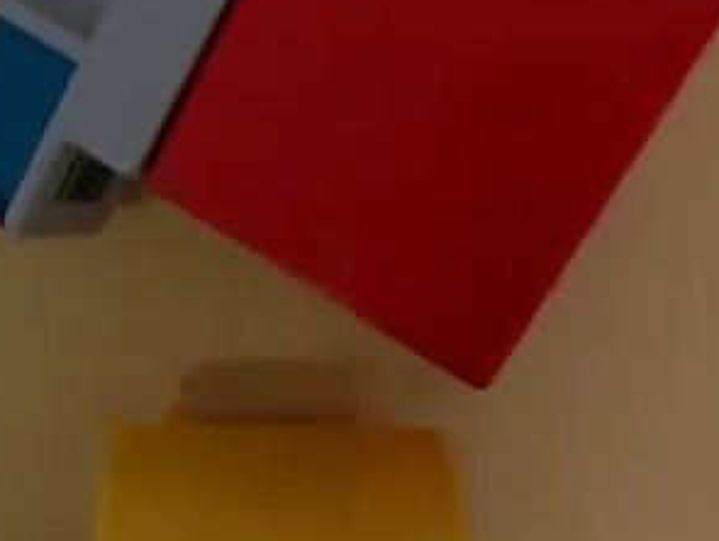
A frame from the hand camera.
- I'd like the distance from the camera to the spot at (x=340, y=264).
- 7.0 cm
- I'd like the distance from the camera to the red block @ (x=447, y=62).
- 6.8 cm
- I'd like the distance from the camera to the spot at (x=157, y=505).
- 7.9 cm
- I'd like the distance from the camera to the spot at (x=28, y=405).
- 9.7 cm
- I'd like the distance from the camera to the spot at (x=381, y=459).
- 8.6 cm
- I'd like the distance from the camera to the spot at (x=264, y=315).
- 9.9 cm
